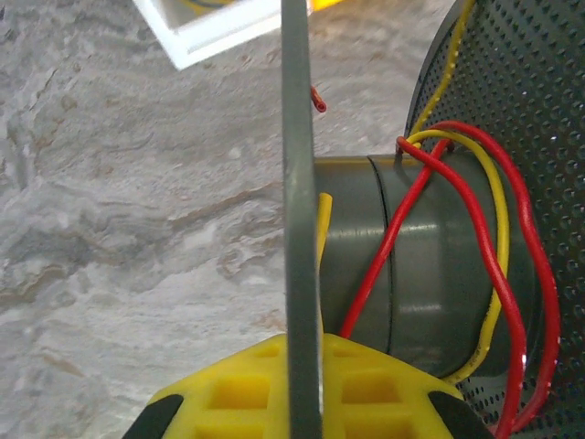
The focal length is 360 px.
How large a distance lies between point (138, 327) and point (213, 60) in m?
0.256

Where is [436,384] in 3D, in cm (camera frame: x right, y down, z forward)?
(2.6, 3.0, 6.5)

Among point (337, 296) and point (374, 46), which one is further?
point (374, 46)

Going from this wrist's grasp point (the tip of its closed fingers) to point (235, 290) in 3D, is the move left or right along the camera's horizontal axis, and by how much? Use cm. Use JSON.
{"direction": "left", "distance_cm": 5.7}

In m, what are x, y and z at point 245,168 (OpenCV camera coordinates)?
(-0.046, -0.046, 0.322)

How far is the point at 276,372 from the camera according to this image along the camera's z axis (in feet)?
0.232

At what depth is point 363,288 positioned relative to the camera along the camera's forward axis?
0.093 meters

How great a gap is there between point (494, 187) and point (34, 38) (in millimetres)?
417

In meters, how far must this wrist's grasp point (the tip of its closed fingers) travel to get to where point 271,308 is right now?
0.237

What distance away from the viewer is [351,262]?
0.095 metres

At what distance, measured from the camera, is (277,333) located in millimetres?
325

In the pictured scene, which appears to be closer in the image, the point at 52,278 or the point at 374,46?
the point at 374,46

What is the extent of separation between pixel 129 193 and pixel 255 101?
5.69 inches

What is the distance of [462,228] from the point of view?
0.099 meters

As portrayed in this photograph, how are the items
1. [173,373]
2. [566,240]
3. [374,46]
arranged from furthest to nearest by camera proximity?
[173,373] → [374,46] → [566,240]

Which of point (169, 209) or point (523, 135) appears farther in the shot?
point (169, 209)

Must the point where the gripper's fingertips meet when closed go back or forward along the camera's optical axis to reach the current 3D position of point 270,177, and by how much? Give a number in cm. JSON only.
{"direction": "forward", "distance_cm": 22.7}

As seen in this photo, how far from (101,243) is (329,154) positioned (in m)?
0.228

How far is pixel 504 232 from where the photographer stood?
0.309 ft

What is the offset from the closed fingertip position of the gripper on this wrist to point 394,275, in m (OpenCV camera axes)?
(0.025, -0.020, 0.004)

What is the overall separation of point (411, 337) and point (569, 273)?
0.134 feet

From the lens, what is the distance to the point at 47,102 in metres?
0.336

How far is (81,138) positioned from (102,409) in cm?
25.9

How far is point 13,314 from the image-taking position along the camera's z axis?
34.6cm

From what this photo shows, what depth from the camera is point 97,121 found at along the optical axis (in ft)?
1.091

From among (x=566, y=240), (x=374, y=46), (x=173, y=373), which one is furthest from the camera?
(x=173, y=373)

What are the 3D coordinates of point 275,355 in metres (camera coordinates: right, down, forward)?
(-0.005, 0.030, 0.080)
